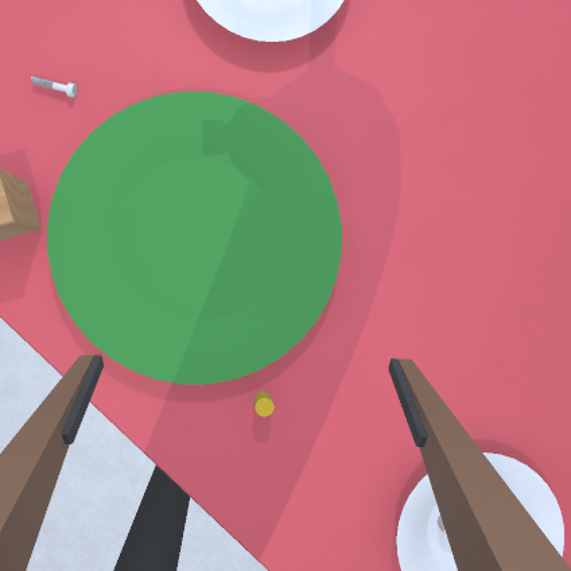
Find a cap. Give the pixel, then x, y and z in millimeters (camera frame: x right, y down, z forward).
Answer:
(263, 403), at (-19, 99, 384)

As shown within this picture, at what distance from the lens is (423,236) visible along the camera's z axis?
1.387 ft

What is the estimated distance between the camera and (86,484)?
112.0cm

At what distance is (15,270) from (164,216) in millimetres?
138

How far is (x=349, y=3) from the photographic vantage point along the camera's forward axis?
1.349 ft

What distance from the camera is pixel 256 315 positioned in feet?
1.304

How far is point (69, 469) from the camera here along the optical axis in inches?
43.86

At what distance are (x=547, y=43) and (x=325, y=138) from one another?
228 millimetres

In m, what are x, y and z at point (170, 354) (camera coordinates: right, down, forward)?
(-0.099, 0.060, 0.385)

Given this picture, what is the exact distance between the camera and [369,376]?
419 millimetres

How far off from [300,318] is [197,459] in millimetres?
156

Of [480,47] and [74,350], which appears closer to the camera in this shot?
[74,350]

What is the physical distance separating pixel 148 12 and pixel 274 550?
1.612 feet

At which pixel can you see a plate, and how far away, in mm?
[194,237], 394 mm

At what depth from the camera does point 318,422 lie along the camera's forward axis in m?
0.414

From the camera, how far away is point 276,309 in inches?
15.64

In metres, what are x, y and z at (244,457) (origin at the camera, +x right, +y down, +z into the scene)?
(-0.037, 0.153, 0.406)

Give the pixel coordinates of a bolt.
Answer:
(58,86)
